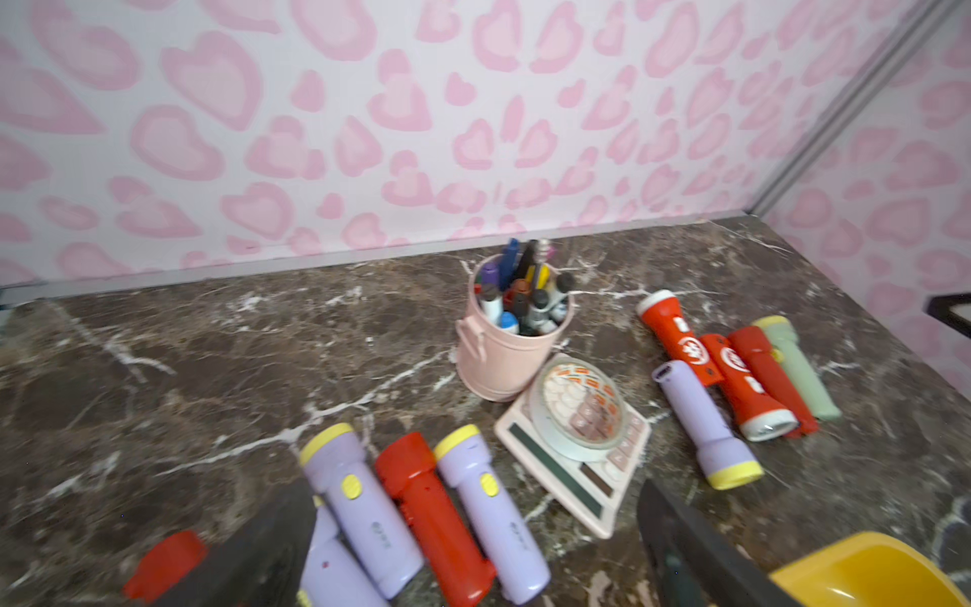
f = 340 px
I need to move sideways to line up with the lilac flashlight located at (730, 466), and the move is 0.237 meters right.
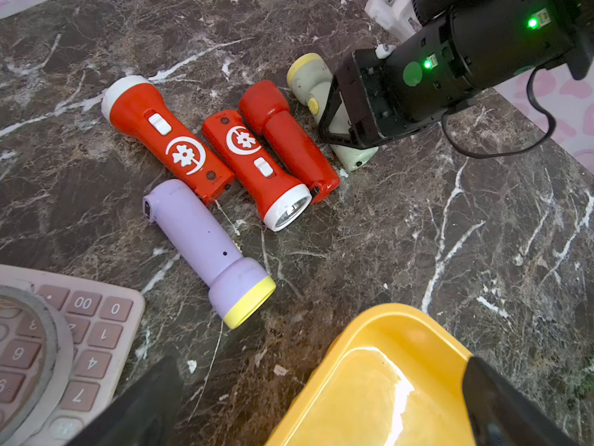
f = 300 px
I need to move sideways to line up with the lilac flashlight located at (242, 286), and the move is 0.058 meters left.
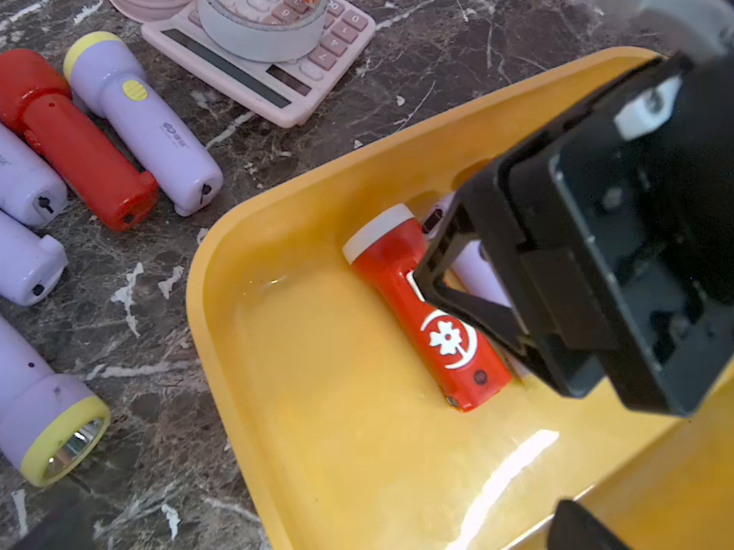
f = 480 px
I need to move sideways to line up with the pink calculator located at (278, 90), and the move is 0.028 meters left.
